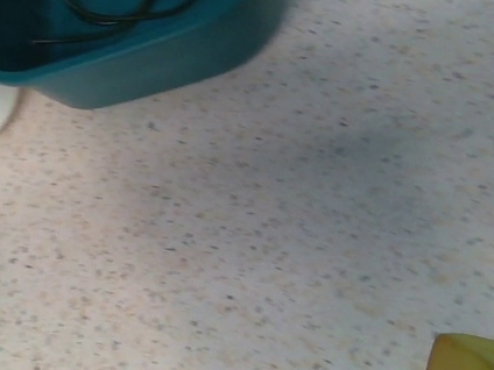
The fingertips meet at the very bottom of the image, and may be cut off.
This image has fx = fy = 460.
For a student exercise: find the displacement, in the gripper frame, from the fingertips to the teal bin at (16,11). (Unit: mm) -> 103 to the left, 50 up and 210 forward
